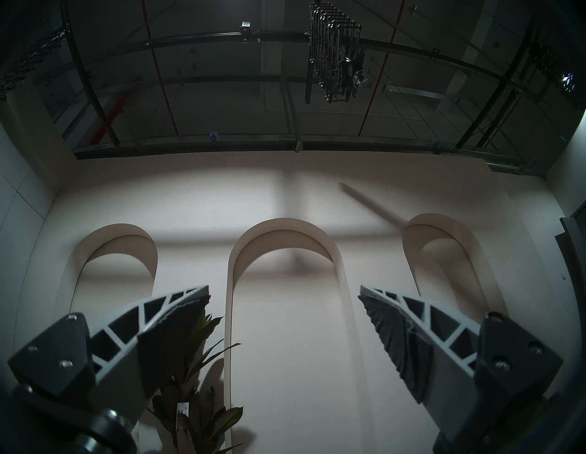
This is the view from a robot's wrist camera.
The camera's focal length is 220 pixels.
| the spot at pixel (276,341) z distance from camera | 5 ft |
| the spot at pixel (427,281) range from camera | 6 ft |
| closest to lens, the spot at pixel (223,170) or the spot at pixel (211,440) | the spot at pixel (211,440) |
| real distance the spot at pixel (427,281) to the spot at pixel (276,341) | 4 ft |
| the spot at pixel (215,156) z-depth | 7 ft |
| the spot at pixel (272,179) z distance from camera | 6 ft |
